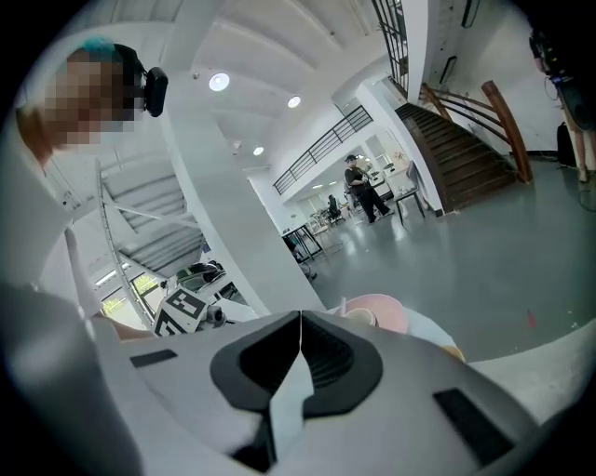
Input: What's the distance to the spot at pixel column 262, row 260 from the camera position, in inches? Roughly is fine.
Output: Approximately 22 inches.
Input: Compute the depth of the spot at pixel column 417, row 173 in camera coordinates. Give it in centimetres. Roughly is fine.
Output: Approximately 152 centimetres.
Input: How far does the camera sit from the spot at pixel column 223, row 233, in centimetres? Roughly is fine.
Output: Approximately 49 centimetres.
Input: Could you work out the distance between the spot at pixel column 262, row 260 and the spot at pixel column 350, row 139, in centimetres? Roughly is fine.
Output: Approximately 568 centimetres.
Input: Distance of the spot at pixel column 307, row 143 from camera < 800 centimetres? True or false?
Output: True.
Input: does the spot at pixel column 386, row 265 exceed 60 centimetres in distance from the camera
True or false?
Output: True.
